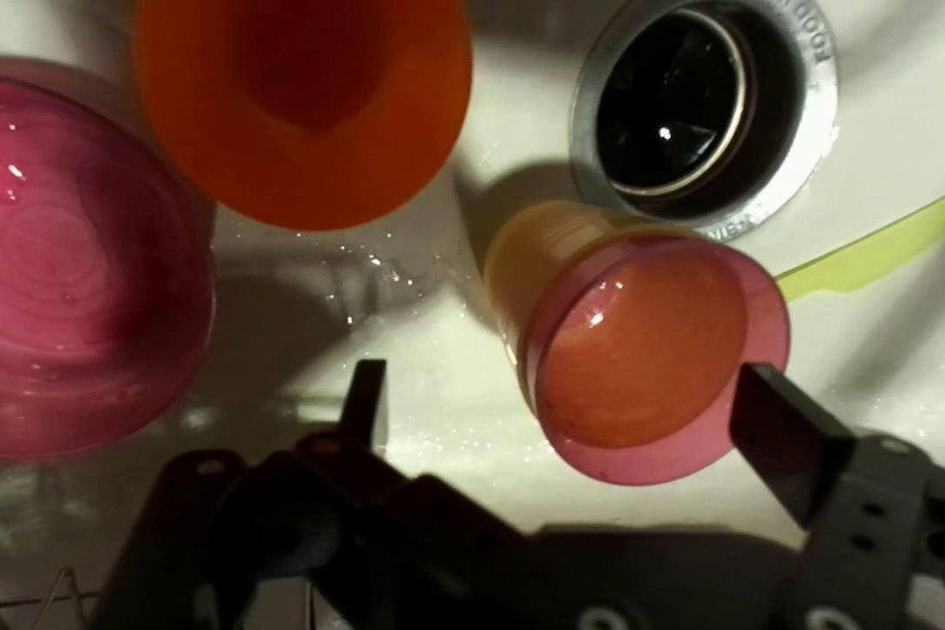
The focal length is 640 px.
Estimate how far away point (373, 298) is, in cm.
26.2
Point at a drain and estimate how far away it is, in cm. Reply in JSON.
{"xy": [817, 105], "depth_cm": 26.3}
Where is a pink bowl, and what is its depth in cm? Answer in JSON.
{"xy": [48, 263], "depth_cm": 23.0}
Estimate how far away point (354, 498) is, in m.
0.096
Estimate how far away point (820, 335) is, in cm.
30.2
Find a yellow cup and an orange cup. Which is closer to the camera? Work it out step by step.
Yellow cup: at (537, 241), depth: about 21.2 cm
Orange cup: at (310, 176), depth: about 17.3 cm
Comparison: 17.3 < 21.2
Closer to the camera: orange cup
